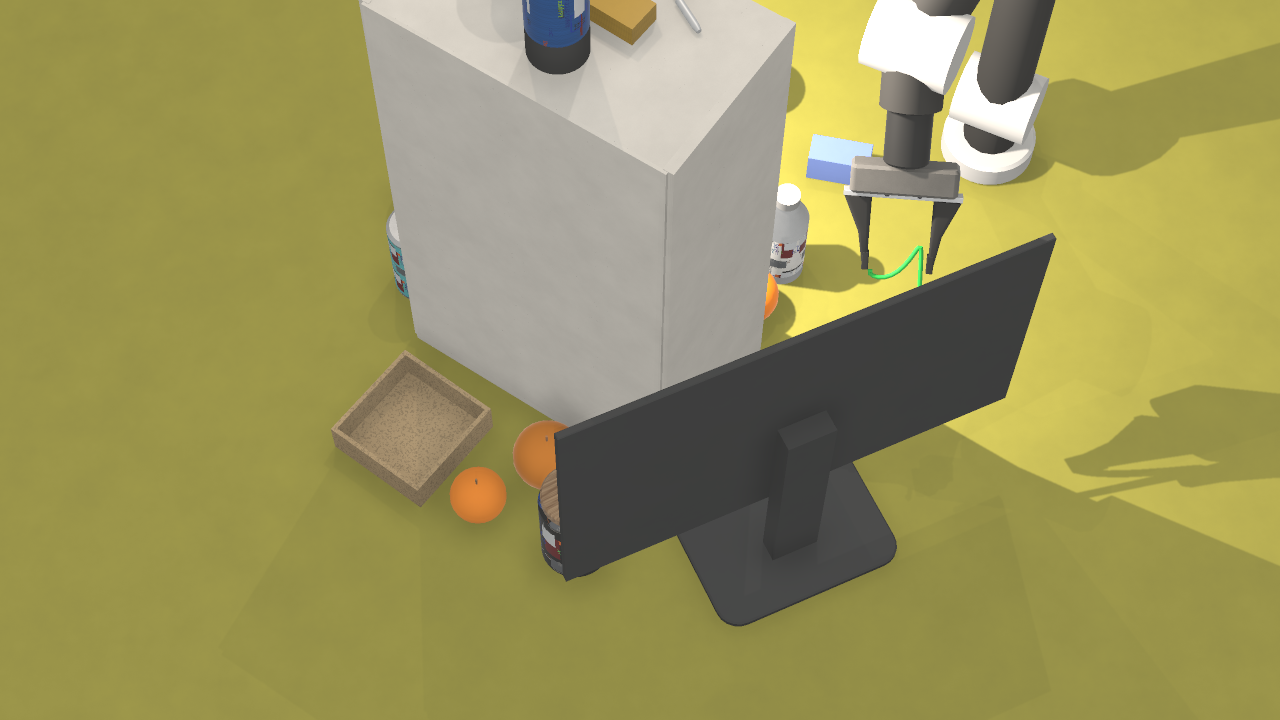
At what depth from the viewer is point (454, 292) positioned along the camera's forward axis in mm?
2387

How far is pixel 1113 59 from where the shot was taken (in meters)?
2.756

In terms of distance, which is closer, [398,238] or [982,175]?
[398,238]

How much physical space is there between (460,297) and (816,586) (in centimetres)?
50.6

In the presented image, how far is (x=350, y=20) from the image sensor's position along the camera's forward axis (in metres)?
2.780

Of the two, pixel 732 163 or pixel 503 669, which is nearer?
pixel 732 163

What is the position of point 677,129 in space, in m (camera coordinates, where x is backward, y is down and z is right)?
(-1.941, -0.207, 0.034)

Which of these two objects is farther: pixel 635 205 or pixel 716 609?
pixel 716 609

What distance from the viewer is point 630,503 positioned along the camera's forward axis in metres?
2.174

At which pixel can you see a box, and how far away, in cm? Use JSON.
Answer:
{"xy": [834, 158], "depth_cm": 262.7}

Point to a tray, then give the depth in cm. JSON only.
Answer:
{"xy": [412, 428], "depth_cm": 248.9}

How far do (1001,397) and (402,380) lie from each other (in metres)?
0.689

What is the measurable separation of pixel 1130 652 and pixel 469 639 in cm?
72.2

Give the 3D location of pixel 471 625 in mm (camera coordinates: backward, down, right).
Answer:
(-2374, 291, -185)

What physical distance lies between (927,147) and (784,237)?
11.56 inches

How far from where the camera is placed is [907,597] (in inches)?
94.20

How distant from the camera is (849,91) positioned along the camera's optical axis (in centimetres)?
272.9

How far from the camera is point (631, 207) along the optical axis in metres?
2.000

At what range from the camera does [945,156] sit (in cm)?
266.9
